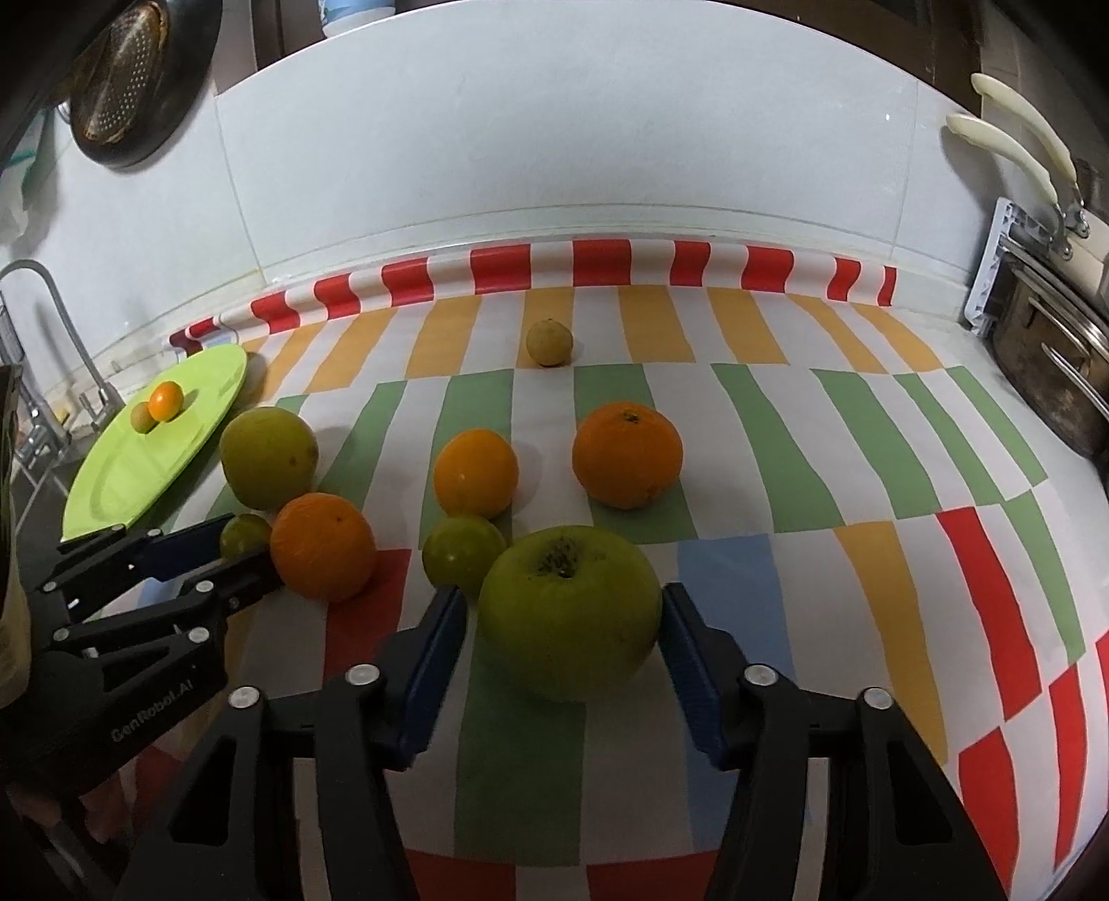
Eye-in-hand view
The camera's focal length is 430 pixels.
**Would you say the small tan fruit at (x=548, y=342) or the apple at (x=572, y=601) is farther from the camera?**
My answer is the small tan fruit.

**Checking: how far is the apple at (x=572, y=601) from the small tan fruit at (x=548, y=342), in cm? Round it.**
Roughly 16 cm in a straight line.

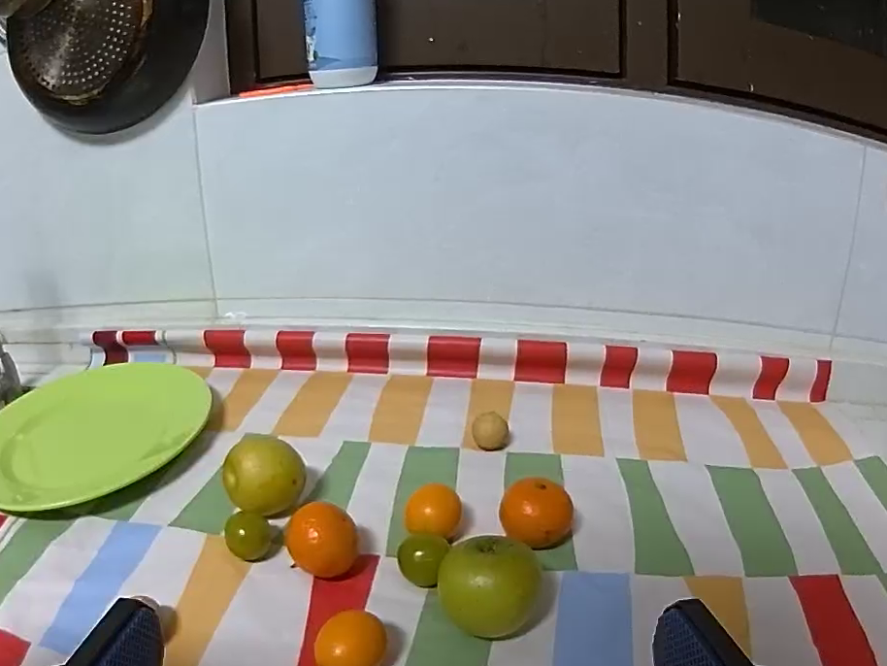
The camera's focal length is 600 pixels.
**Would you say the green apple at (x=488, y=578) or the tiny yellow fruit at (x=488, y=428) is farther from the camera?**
My answer is the tiny yellow fruit.

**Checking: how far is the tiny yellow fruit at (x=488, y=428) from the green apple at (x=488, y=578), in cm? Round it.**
Roughly 17 cm in a straight line.

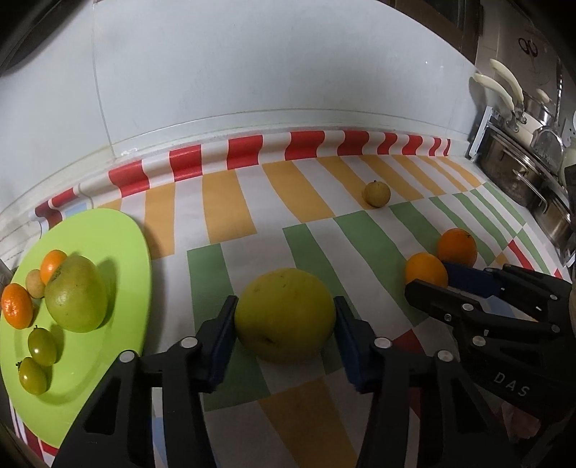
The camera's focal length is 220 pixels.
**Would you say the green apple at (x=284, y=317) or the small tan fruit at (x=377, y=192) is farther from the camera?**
My answer is the small tan fruit.

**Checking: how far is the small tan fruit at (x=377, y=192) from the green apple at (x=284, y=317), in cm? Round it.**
Roughly 17 cm in a straight line.

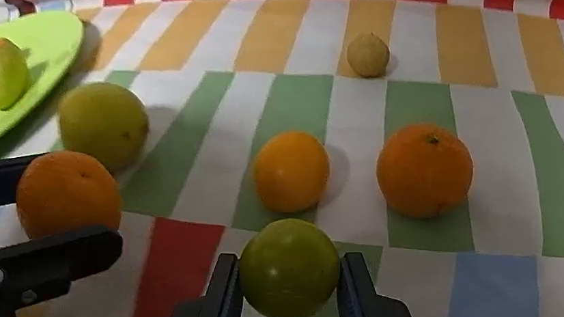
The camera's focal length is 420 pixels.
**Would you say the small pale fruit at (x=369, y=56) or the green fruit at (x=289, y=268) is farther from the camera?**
My answer is the small pale fruit.

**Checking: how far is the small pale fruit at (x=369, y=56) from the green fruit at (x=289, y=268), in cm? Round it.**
Roughly 17 cm in a straight line.

